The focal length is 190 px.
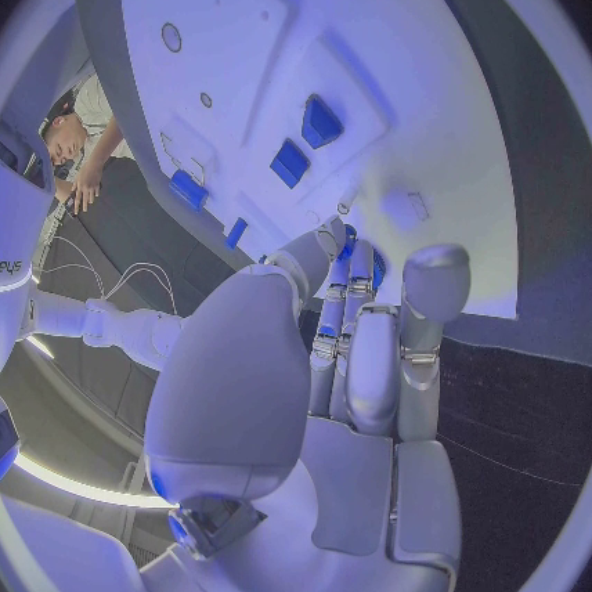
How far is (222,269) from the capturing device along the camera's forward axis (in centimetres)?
118.0

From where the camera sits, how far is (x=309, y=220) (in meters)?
0.197

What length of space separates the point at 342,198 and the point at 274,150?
63 millimetres

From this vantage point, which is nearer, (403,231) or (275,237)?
(403,231)

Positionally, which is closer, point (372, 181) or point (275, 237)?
point (372, 181)

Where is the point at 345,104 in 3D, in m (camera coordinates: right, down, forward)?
(0.026, -0.082, 0.079)

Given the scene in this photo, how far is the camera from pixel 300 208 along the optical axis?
186 millimetres

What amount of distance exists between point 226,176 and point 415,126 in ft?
0.686

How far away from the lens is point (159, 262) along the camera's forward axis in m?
1.143

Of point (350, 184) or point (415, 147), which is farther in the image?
point (350, 184)

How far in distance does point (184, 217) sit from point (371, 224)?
25.72 inches

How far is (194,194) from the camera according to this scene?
262 millimetres

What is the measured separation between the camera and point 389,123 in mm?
79

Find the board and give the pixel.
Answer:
[415,98]

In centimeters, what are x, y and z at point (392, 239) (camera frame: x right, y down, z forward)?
(8.4, -4.0, 14.9)

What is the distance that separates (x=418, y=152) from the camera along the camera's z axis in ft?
0.265

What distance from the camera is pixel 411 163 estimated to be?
89mm

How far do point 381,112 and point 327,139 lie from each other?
0.104 feet
